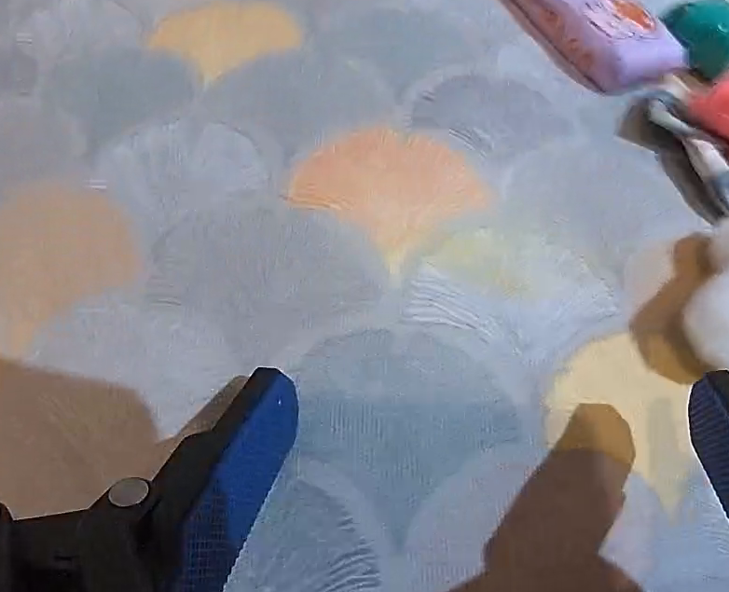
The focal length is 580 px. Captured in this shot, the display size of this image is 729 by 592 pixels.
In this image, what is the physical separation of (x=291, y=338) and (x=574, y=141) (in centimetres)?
11.1

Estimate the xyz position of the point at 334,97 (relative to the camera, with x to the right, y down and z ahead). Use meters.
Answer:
(-0.011, -0.062, 0.175)

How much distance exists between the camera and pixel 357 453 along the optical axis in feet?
0.399

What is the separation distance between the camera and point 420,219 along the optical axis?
15.4 centimetres

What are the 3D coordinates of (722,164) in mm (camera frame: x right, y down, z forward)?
(114, -40, 154)

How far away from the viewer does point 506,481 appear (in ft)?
0.391

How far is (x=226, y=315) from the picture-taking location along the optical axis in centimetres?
13.6

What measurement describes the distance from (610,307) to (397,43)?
119mm

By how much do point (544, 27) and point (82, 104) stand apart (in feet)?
0.571

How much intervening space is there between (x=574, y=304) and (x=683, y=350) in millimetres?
33

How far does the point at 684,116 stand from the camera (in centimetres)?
16.5

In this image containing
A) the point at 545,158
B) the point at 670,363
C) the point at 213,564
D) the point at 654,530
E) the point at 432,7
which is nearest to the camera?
the point at 213,564

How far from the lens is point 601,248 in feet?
0.498

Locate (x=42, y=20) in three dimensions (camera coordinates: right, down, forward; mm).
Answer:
(-136, -101, 185)

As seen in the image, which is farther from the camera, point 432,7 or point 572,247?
point 432,7

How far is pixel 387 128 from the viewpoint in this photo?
0.170m

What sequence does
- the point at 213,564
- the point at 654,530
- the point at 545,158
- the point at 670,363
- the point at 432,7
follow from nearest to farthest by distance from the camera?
the point at 213,564 → the point at 654,530 → the point at 670,363 → the point at 545,158 → the point at 432,7

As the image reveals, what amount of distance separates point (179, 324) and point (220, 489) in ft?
0.180

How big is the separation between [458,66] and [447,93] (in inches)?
0.63

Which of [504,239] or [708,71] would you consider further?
[708,71]

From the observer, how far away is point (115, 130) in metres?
0.163

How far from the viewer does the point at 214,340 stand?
13.3 centimetres

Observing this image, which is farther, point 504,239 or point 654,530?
point 504,239
